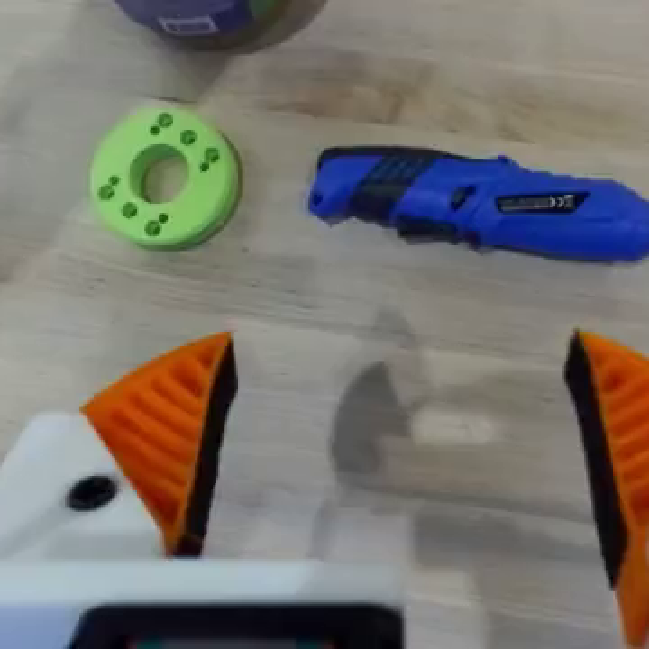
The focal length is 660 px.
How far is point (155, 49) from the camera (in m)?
0.44
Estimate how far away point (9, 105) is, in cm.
43.8
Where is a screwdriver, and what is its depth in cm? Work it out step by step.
Location: (491, 202)
Edge pixels: (495, 250), (507, 157)
Span in pixels = √((507 − 495)² + (250 − 157)²) = 94 px
Physical span ≈ 5.0 cm
Distance from the camera = focal length × physical span ÷ span in pixels = 660 × 5.0 ÷ 94 = 35.1 cm
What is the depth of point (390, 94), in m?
0.43
